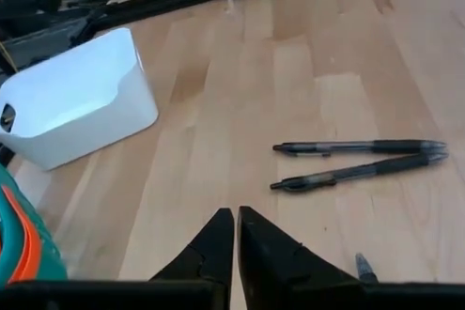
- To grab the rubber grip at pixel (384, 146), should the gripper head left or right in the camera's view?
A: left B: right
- B
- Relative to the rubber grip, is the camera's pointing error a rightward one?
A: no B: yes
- A
